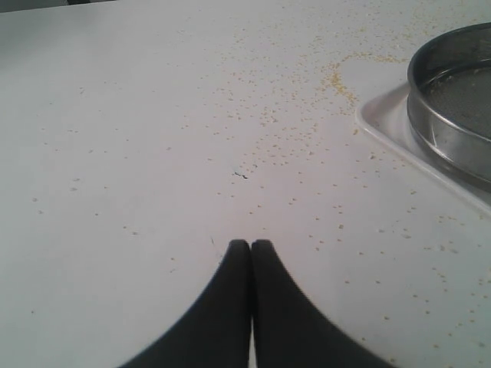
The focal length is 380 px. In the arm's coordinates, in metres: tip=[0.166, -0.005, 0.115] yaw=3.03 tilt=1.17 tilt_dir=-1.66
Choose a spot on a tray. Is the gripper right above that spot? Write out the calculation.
Tray: pixel (391, 134)
Where the gripper would land: below the picture
Gap right in the picture ≈ 0.122 m
Gap up in the picture ≈ 0.201 m
Picture right, in the arm's axes = (cos(yaw), sin(yaw)) = (cos(3.03), sin(3.03)) = (-0.994, 0.111)
Picture up, in the arm's axes = (-sin(yaw), cos(yaw)) = (-0.111, -0.994)
Move = gap right * picture right + gap up * picture up = 0.122 * (-0.994, 0.111) + 0.201 * (-0.111, -0.994) = (-0.144, -0.186) m
Goal = tip + move = (0.166, -0.005) + (-0.144, -0.186) = (0.022, -0.191) m
Length of the move = sqrt((-0.144)^2 + (-0.186)^2) = 0.235 m
Lined up (within 0.02 m)? 0.235 >= 0.02, so no
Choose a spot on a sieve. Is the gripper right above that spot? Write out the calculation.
Sieve: pixel (453, 100)
Where the gripper would land: below the picture
Gap right in the picture ≈ 0.183 m
Gap up in the picture ≈ 0.230 m
Picture right, in the arm's axes = (cos(yaw), sin(yaw)) = (cos(3.03), sin(3.03)) = (-0.994, 0.111)
Picture up, in the arm's axes = (-sin(yaw), cos(yaw)) = (-0.111, -0.994)
Move = gap right * picture right + gap up * picture up = 0.183 * (-0.994, 0.111) + 0.230 * (-0.111, -0.994) = (-0.207, -0.208) m
Goal = tip + move = (0.166, -0.005) + (-0.207, -0.208) = (-0.041, -0.213) m
Length of the move = sqrt((-0.207)^2 + (-0.208)^2) = 0.293 m
Lined up (within 0.02 m)? 0.293 >= 0.02, so no
